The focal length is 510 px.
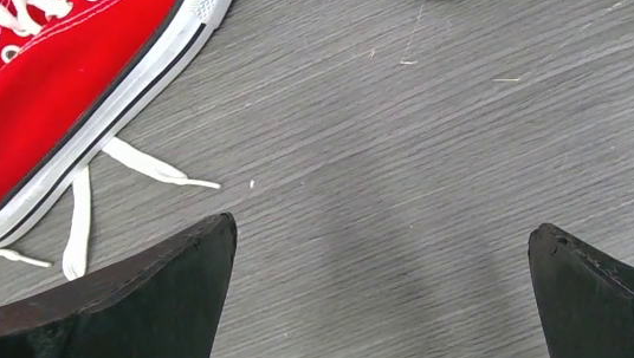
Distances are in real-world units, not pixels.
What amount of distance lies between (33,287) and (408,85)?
0.721ft

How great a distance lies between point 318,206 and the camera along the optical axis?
9.57 inches

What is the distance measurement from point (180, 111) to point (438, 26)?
0.460ft

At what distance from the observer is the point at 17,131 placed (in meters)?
0.26

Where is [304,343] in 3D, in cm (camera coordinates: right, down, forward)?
(-0.5, 7.4, 23.2)

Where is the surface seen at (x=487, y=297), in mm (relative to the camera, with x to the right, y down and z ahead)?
(73, 50, 209)

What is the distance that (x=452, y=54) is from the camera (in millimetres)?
236

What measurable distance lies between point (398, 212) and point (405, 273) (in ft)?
0.09

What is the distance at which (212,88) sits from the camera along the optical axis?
27.6 centimetres

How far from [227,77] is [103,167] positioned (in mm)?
83

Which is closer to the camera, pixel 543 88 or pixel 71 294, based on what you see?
pixel 71 294

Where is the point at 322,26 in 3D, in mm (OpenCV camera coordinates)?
(4, -78, 262)

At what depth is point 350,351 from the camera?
224mm

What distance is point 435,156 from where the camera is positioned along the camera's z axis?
0.751 feet

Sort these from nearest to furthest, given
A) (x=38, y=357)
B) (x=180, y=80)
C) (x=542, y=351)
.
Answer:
(x=38, y=357) < (x=542, y=351) < (x=180, y=80)

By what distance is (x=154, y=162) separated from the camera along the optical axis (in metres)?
0.28

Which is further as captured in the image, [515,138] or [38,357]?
[515,138]

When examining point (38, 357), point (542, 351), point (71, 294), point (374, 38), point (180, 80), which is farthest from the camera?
point (180, 80)

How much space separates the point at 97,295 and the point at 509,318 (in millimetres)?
165

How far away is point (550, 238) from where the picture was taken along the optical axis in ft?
0.41

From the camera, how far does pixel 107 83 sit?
26.1 cm

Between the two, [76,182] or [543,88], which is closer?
[543,88]

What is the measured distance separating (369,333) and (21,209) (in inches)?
7.28
